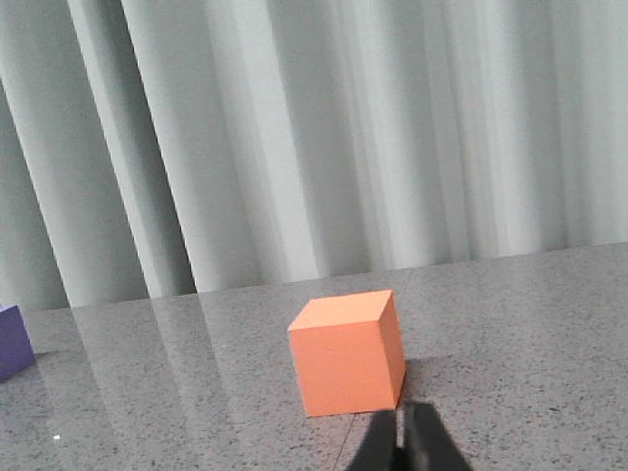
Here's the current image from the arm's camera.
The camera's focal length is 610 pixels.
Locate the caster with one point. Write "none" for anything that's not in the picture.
none
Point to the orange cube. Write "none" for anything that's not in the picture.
<348, 352>
